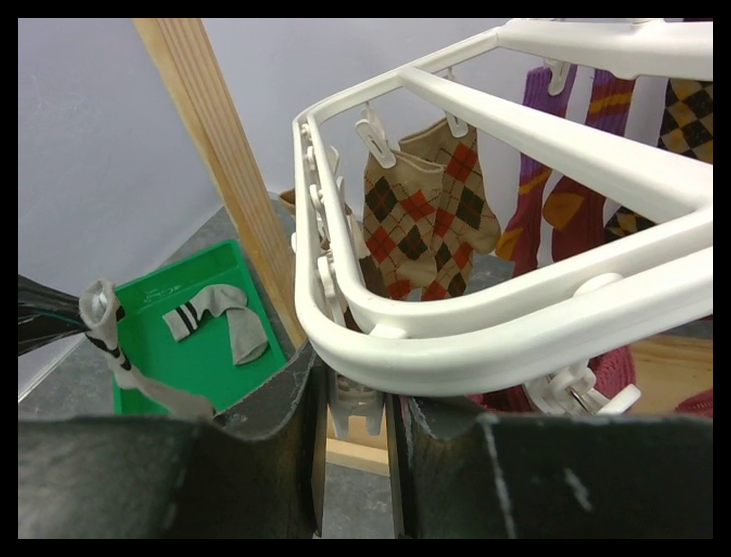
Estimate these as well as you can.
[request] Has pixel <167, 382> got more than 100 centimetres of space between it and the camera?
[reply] no
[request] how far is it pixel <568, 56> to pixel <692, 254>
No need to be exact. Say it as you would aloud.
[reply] twenty-two centimetres
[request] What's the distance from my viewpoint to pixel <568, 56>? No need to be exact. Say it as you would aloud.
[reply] twenty-five centimetres
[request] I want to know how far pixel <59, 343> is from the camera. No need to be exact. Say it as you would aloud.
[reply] seventy-eight centimetres
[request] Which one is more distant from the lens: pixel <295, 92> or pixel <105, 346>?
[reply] pixel <295, 92>
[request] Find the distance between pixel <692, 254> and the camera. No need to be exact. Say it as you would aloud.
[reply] nine centimetres
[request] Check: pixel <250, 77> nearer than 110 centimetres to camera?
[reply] yes
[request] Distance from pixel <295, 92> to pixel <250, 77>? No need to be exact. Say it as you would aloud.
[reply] ten centimetres
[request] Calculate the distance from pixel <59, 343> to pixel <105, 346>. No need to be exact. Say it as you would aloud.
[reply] sixty-three centimetres
